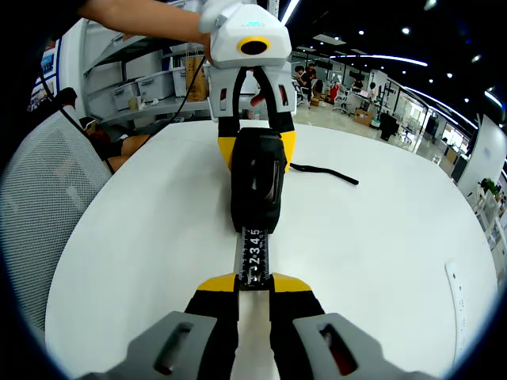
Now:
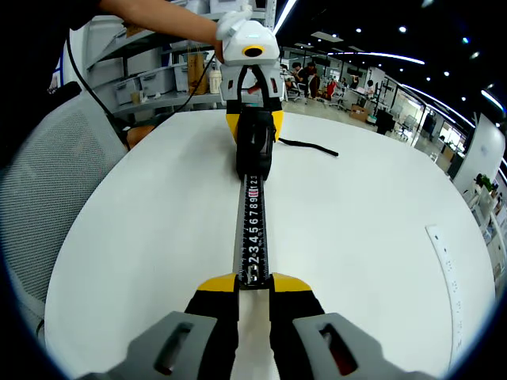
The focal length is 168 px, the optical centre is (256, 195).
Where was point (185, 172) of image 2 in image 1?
[170, 215]
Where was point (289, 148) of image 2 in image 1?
[300, 173]
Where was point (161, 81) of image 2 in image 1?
[159, 86]
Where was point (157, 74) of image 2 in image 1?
[155, 79]
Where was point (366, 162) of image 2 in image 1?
[387, 188]
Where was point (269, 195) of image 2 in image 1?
[277, 254]
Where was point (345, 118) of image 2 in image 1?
[349, 122]
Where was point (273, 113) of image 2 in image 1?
[283, 136]
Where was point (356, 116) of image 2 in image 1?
[360, 120]
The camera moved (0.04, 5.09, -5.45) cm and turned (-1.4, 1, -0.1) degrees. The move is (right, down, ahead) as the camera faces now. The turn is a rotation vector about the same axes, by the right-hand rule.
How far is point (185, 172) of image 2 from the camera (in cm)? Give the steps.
In image 1: (170, 215)
Lens distortion: too large to triangulate
Depth by eye ≈ 22.6 cm
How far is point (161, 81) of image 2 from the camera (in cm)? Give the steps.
In image 1: (159, 86)
Lens distortion: too large to triangulate
Depth by eye ≈ 92.0 cm
